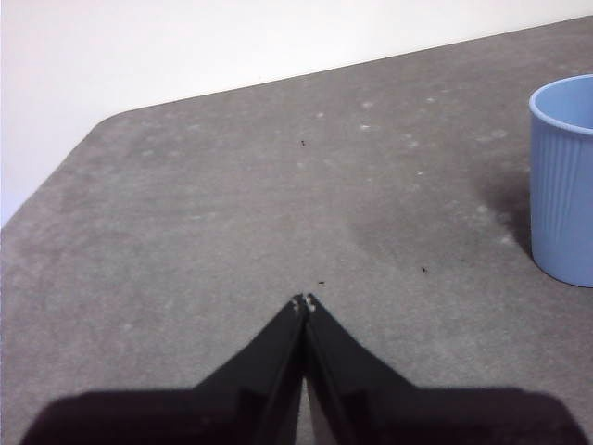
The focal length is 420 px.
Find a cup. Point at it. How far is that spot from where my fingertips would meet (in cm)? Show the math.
Where the fingertips would meet: pixel (306, 324), depth ≈ 12.3 cm
Cup: pixel (561, 107), depth ≈ 25.3 cm
Ahead = object depth − fingertip depth = 25.3 − 12.3 = 13.0 cm
Right of the fingertips ≈ 15.3 cm
Down from the fingertips ≈ -9.9 cm
Distance = √(ahead² + right² + down²) = √(13.0² + 15.3² + (-9.9)²) = 22.4 cm
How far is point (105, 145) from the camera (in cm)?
62.7
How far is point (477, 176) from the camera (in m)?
0.380
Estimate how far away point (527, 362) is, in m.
0.226
